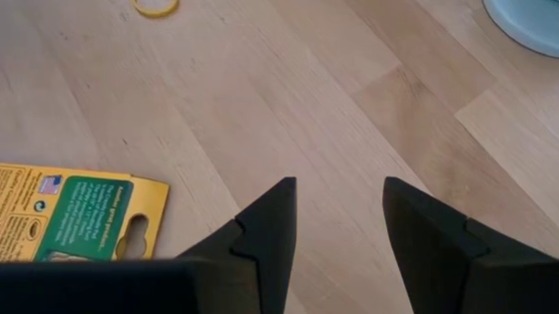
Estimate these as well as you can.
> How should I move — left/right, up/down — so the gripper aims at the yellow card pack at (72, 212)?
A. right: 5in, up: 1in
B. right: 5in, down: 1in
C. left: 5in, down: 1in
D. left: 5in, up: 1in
C
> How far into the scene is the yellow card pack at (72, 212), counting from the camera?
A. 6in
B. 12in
A
